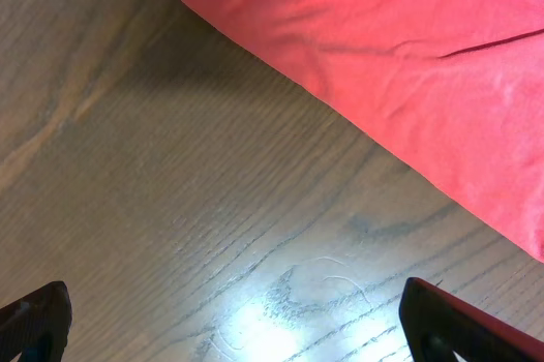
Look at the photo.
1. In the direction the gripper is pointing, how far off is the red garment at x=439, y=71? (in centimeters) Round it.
~15 centimeters
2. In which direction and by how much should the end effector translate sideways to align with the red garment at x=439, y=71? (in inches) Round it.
5 inches right
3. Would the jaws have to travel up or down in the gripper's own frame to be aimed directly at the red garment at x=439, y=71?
up
